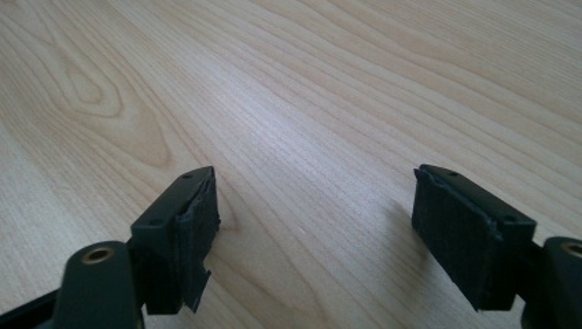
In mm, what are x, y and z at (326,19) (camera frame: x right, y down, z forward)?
(20, -80, 164)

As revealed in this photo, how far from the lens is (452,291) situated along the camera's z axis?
0.094 meters

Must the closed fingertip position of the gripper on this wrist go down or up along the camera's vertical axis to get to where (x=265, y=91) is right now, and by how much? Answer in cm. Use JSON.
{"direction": "up", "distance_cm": 4.0}

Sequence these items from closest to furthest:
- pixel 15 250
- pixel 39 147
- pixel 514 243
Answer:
pixel 514 243
pixel 15 250
pixel 39 147

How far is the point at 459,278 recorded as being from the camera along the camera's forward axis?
0.227ft

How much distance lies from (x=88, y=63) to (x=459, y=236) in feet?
0.568

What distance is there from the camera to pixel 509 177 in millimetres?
115

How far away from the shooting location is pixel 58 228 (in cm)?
10.5

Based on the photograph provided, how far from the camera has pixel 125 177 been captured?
4.52 inches

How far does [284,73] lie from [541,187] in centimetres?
11.5

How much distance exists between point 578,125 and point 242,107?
0.145m

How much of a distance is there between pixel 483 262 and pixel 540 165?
0.084m

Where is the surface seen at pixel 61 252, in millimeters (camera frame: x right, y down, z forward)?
(-78, 30, 100)

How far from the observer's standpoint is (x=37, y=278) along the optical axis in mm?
96

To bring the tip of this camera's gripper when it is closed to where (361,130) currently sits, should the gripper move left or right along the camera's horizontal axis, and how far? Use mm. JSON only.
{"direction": "right", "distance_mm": 21}

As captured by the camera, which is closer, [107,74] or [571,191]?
[571,191]

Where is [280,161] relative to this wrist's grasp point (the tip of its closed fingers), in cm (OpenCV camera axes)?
(-1.3, -0.8, 0.6)

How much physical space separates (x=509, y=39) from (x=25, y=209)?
0.764ft

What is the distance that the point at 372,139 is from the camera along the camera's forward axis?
0.124 metres

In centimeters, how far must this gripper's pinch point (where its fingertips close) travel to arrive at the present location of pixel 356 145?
2.5

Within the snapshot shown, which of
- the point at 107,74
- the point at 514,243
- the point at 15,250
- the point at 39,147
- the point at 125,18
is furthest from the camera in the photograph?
the point at 125,18

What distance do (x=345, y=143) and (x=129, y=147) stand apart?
8.8 centimetres

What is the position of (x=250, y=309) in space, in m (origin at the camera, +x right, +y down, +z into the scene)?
(-0.012, 0.045, 0.092)

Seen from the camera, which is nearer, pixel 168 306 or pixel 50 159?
pixel 168 306

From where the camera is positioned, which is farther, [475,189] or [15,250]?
[15,250]

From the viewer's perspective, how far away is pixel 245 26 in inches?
6.35

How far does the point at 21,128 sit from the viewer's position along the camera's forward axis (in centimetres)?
12.7
